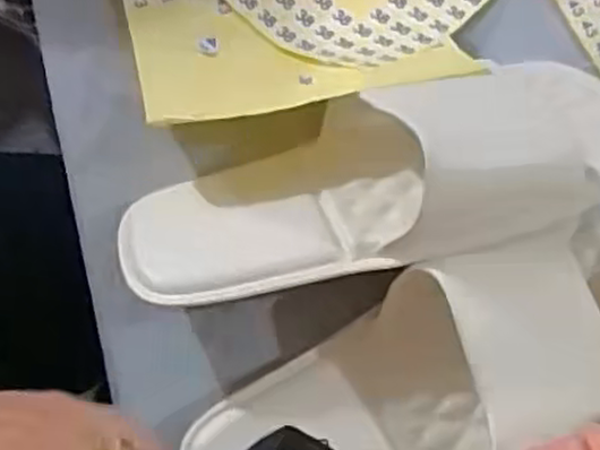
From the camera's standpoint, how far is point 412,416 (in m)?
0.364

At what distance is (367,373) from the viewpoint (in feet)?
1.209

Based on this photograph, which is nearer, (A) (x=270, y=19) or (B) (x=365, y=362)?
(B) (x=365, y=362)

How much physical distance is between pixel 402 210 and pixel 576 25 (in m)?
0.161

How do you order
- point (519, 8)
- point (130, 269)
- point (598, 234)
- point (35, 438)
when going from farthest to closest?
1. point (519, 8)
2. point (598, 234)
3. point (130, 269)
4. point (35, 438)

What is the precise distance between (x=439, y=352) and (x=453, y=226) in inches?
2.63

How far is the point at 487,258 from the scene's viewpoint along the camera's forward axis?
0.345 meters

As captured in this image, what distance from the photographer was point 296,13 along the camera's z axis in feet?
1.380

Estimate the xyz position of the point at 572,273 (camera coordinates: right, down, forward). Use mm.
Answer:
(119, 21, 356)

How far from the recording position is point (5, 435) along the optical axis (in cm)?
26.2

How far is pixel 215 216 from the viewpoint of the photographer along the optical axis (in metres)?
0.364

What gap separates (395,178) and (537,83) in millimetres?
82

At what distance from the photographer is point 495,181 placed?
34.0cm

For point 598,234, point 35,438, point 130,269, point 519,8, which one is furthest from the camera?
point 519,8

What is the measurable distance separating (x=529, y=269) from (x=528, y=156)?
4.9 centimetres

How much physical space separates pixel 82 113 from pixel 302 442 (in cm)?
22.7

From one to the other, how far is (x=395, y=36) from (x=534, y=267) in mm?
140

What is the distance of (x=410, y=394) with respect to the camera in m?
0.367

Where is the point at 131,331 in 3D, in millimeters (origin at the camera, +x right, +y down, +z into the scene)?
(-79, 50, 383)

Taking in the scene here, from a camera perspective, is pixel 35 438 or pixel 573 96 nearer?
pixel 35 438

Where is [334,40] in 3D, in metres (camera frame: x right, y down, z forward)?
(0.018, -0.095, 0.413)

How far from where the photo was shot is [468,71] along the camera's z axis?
0.367 meters
